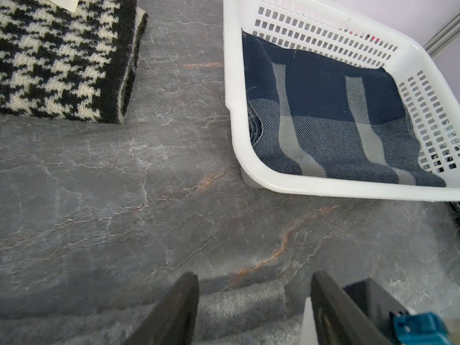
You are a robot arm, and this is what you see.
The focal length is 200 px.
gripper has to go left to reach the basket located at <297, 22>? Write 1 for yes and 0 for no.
0
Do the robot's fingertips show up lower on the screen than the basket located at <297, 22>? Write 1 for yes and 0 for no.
1
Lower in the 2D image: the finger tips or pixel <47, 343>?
pixel <47, 343>
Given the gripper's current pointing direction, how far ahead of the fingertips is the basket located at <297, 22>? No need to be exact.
around 11 in
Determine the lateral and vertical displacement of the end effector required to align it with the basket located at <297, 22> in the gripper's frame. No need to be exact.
right 3 in, then up 5 in
